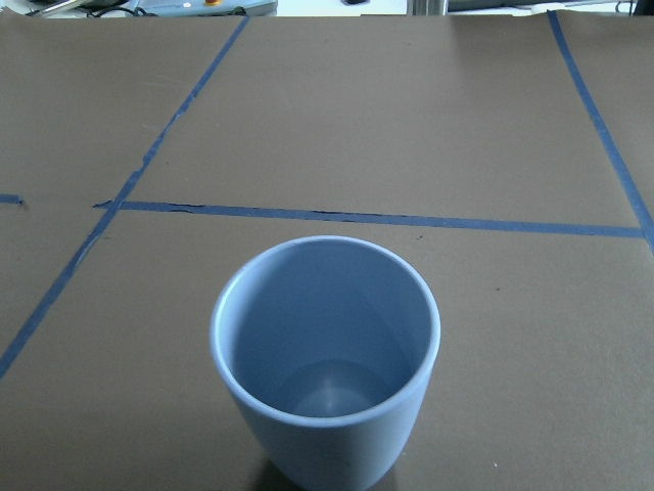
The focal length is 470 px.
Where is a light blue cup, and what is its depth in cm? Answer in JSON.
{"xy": [325, 324], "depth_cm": 22.1}
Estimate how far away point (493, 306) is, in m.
0.290
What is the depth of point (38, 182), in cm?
40.9
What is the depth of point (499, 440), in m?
0.233
